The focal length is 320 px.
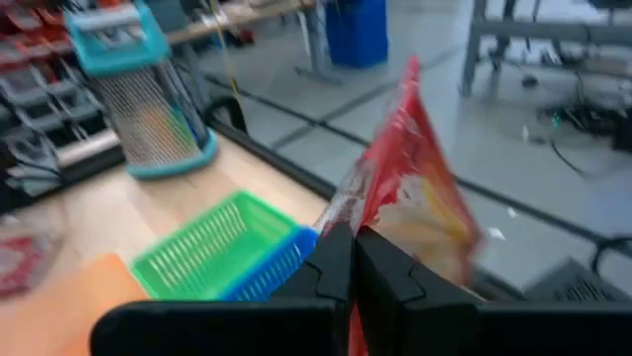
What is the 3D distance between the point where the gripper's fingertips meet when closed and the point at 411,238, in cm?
2.5

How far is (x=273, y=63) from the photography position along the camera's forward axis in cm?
365.2

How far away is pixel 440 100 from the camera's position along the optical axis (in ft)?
8.10

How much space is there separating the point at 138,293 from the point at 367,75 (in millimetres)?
2994

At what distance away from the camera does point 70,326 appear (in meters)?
0.33

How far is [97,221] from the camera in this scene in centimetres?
48.6

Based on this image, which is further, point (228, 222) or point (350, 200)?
point (228, 222)

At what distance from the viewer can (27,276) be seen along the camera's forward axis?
1.300 feet

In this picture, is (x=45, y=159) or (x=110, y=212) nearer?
(x=110, y=212)

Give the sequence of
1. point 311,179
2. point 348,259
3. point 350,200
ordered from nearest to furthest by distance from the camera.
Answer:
1. point 348,259
2. point 350,200
3. point 311,179

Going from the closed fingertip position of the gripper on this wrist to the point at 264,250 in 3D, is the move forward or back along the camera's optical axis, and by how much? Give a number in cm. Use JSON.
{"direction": "forward", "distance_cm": 28.9}

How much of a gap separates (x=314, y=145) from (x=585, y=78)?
2.09 metres

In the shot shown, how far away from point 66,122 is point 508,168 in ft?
8.20

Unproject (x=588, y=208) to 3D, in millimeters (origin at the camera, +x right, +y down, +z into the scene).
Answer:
(1244, 133, 1455)

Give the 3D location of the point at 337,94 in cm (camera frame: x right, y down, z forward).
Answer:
(16.8, -73.8, 278.6)

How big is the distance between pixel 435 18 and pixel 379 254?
16.424 ft

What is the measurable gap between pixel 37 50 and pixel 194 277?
78.11 inches

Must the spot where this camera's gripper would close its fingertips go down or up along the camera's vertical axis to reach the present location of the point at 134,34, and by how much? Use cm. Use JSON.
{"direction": "up", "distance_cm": 22.7}

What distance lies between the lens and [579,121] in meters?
1.94

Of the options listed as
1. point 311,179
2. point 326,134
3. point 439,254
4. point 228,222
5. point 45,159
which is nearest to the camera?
point 439,254

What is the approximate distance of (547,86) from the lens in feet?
7.92

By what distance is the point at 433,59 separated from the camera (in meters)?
3.16

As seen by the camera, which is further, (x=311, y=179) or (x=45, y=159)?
(x=45, y=159)

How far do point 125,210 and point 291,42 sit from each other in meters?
4.15

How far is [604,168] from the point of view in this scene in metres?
1.65

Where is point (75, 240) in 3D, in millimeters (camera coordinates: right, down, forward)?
(-351, 89, 457)

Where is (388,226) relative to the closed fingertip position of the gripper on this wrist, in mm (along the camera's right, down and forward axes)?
(14, -2, 2)
